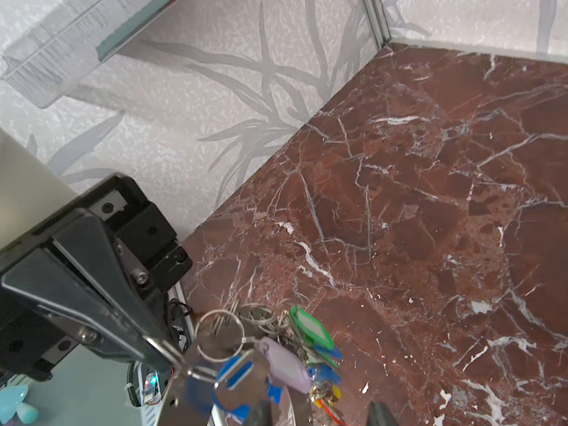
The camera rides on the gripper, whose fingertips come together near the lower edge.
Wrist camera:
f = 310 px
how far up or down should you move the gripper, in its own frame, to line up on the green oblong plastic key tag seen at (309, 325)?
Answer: 2.5 centimetres down.
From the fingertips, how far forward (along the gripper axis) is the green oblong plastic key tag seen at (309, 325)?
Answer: 6.5 centimetres.
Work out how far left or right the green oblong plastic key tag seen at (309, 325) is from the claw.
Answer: 0.1 centimetres left.
